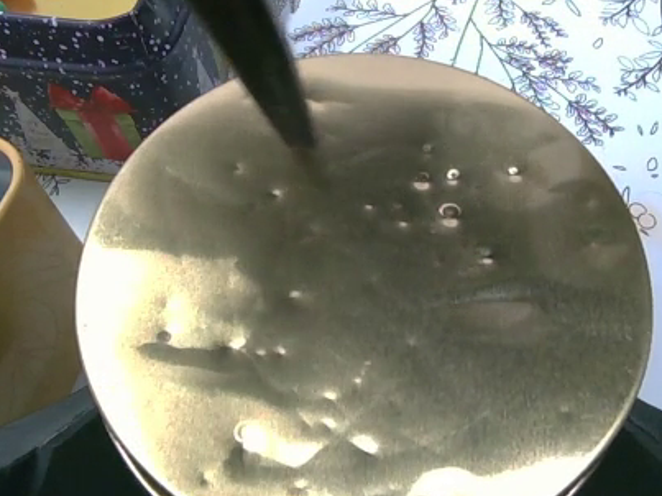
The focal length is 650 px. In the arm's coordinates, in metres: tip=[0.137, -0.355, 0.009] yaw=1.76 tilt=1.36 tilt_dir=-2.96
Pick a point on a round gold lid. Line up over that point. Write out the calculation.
Round gold lid: pixel (368, 370)
Spot straight below the gripper: (358, 364)
Gap right in the image ≈ 0.001 m
Gap up in the image ≈ -0.025 m
Image right, in the arm's axes = (cos(yaw), sin(yaw)) = (cos(1.76), sin(1.76)) = (-0.188, 0.982)
Image up, in the arm's axes = (-sin(yaw), cos(yaw)) = (-0.982, -0.188)
Move = gap right × image right + gap up × image up = 0.001 × (-0.188, 0.982) + (-0.025) × (-0.982, -0.188) = (0.024, 0.006) m
New position = tip + move = (0.137, -0.355) + (0.024, 0.006) = (0.161, -0.349) m
Length of the move = √(0.024² + 0.006²) = 0.025 m
Already lined up (within 0.02 m)? 0.025 ≥ 0.02, so no
